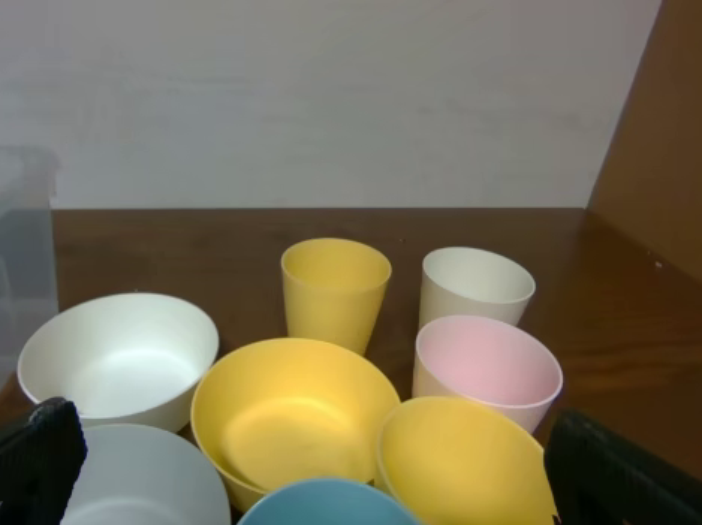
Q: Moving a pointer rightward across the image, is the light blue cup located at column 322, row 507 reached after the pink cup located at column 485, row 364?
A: no
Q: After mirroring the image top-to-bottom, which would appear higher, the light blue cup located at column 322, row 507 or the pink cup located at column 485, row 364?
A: the light blue cup
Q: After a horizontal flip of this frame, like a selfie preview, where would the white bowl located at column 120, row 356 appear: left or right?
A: right
